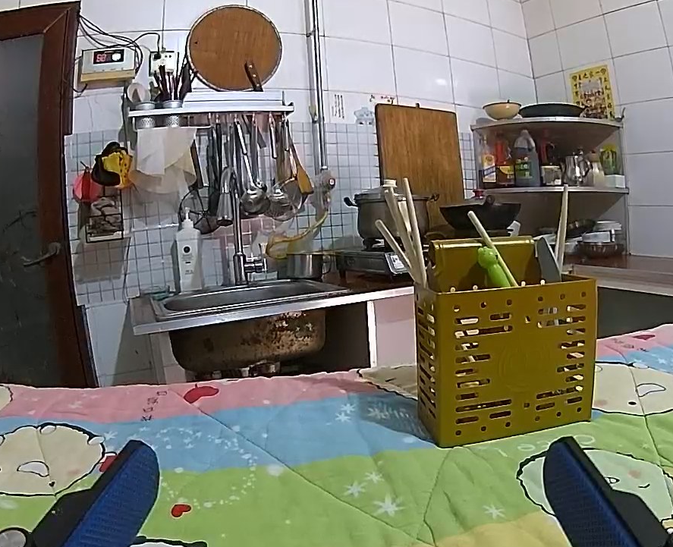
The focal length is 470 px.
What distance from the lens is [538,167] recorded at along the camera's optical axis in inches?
79.38

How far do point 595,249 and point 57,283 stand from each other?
2.10m

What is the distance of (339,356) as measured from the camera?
138.3cm

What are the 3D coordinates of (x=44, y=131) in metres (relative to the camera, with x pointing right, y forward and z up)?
(-1.007, 1.345, 0.511)

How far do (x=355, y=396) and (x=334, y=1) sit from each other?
1846 millimetres

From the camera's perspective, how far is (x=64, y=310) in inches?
55.78

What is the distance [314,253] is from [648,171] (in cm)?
156.4

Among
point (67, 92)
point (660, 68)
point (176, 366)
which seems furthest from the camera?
point (660, 68)

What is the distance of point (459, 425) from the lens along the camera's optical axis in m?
0.36

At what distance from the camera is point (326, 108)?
1790 mm

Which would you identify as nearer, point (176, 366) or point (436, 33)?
point (176, 366)

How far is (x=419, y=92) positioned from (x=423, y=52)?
0.21 m

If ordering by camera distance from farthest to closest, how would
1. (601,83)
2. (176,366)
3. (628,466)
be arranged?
(601,83) → (176,366) → (628,466)

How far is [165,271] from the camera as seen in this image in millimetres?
1564

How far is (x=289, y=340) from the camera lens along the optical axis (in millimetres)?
1242

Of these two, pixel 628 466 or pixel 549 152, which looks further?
pixel 549 152

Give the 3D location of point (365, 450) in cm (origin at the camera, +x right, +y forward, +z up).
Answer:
(2.3, 35.5, -14.0)

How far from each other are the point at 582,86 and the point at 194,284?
206.3 centimetres

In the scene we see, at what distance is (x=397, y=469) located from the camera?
32.0cm

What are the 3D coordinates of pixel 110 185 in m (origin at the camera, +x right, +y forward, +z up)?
(-0.690, 1.304, 0.280)

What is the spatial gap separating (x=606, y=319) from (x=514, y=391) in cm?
143.4

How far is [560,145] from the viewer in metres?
2.04

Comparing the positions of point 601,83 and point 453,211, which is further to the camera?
point 601,83
